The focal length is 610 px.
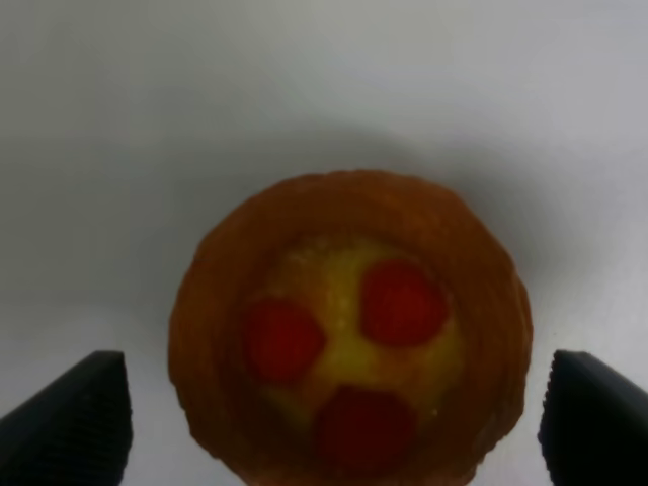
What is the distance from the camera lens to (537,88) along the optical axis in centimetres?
13.9

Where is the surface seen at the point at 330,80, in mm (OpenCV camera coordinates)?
(2, -39, 142)

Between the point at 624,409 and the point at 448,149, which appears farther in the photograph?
the point at 448,149

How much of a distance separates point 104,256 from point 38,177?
25 millimetres

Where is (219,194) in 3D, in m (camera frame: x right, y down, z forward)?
(-0.025, -0.013, 0.147)

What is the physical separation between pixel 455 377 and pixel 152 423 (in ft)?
0.267

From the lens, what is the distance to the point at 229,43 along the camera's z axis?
0.142 m

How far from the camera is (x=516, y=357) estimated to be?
0.118 metres

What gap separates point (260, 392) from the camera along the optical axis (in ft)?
0.402

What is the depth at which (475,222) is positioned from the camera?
4.54 inches

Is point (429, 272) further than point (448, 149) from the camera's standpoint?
No

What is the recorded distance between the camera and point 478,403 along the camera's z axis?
0.119m

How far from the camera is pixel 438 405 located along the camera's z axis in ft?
0.393

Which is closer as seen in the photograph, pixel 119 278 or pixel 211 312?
pixel 211 312

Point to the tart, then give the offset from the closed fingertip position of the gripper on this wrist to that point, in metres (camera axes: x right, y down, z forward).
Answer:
(348, 329), offset (0.001, -0.015, -0.002)

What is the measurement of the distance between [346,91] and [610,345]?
0.086 m

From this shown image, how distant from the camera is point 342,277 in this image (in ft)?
0.383

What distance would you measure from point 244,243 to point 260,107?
4.1cm
